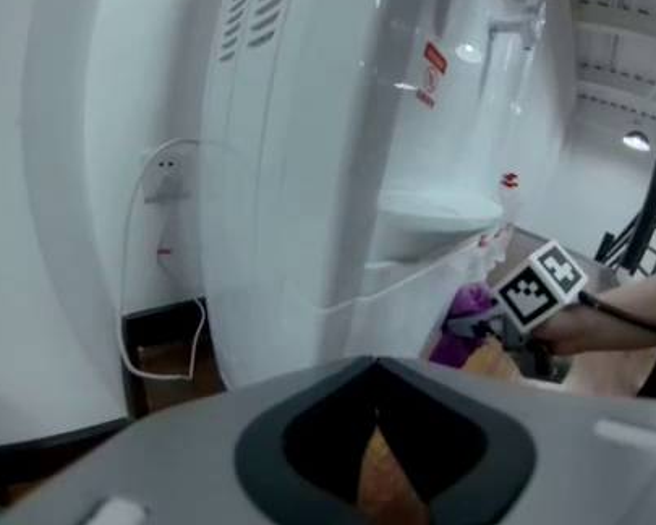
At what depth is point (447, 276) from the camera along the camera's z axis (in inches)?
10.39

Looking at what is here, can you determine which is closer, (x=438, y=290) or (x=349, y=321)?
(x=349, y=321)

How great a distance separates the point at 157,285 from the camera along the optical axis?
0.484 meters

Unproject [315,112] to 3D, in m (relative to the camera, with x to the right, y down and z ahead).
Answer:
(-0.008, -0.073, 0.107)

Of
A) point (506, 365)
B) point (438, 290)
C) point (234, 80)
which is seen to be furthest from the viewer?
point (506, 365)

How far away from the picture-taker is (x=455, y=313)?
31.7 centimetres

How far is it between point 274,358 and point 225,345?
0.183 m

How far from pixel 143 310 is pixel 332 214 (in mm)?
570

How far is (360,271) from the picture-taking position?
0.140m

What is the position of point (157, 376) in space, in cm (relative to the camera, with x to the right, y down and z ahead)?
(-35.5, 24.0, 44.7)

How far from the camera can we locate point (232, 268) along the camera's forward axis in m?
0.243

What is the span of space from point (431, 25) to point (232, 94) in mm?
170

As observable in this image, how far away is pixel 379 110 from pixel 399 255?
8.8 cm

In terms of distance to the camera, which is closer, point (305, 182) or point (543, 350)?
point (305, 182)

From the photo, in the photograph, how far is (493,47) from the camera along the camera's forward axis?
0.168m

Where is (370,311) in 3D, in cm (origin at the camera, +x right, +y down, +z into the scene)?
(2.9, 3.4, 16.6)

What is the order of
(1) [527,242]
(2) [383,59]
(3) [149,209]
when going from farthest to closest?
(1) [527,242], (3) [149,209], (2) [383,59]

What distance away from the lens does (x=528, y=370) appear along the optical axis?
0.749ft

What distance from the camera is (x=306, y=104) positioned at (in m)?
0.111

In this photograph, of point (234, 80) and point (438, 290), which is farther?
point (438, 290)

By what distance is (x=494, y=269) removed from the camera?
114.6 centimetres

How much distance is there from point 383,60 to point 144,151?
45.8 cm

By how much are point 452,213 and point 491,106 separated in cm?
19.1
